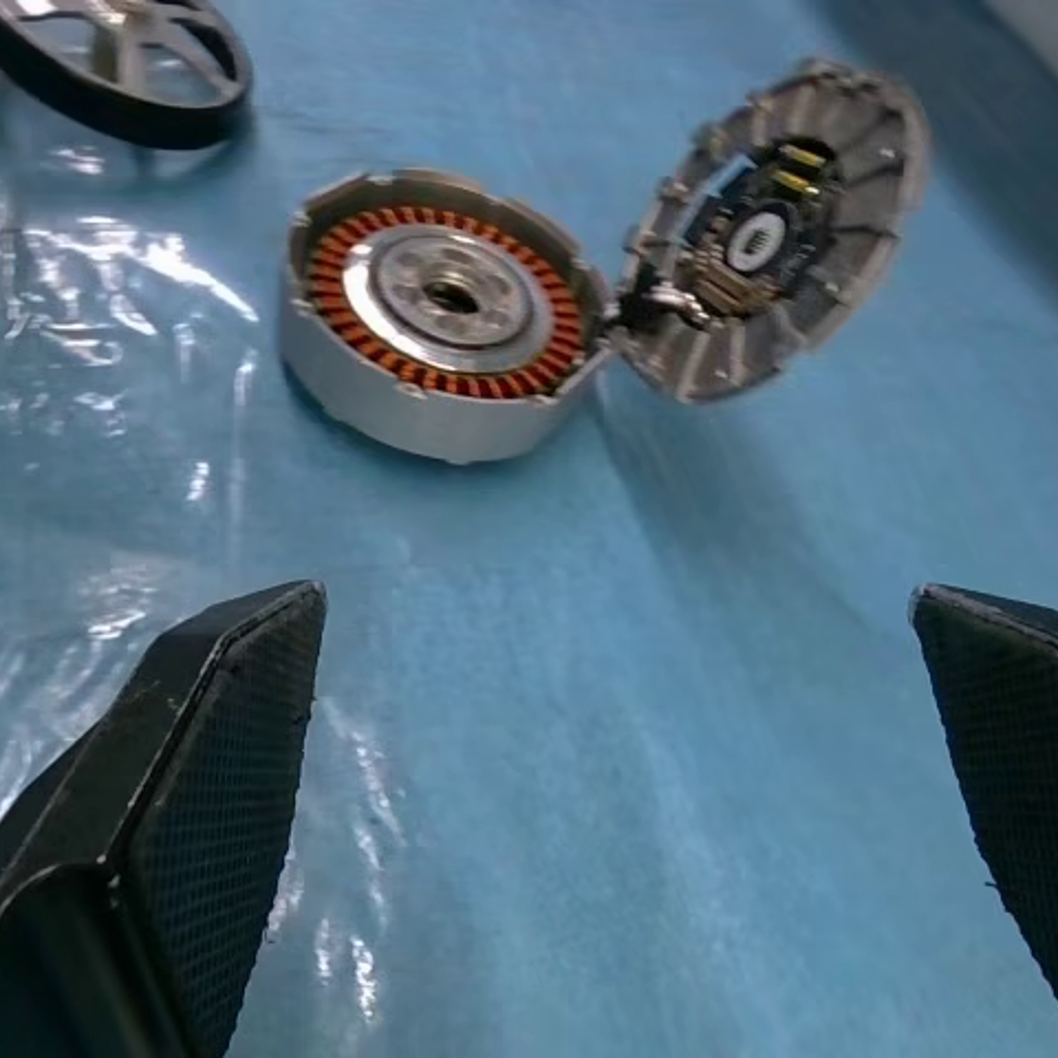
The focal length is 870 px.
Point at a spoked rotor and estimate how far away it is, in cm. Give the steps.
Position in the image: (102, 54)
Opposite edges: (7, 74), (252, 74)
Apparent size = 252 - 7 = 245 px
Real size ≈ 7.4 cm
Distance from the camera = focal length · real size / apparent size = 870 · 7.4 / 245 = 26.3 cm
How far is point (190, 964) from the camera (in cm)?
6.6
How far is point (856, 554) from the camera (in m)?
0.271
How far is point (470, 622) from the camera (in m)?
0.218
